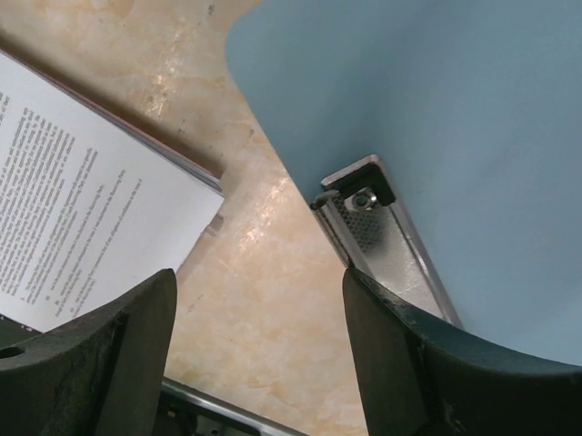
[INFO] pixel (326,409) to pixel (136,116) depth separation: 13cm
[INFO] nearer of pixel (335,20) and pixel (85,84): pixel (335,20)
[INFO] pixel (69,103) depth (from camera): 25cm
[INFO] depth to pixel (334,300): 35cm
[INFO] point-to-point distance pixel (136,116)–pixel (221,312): 18cm
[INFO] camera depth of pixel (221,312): 35cm
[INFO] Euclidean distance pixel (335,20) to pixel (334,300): 27cm
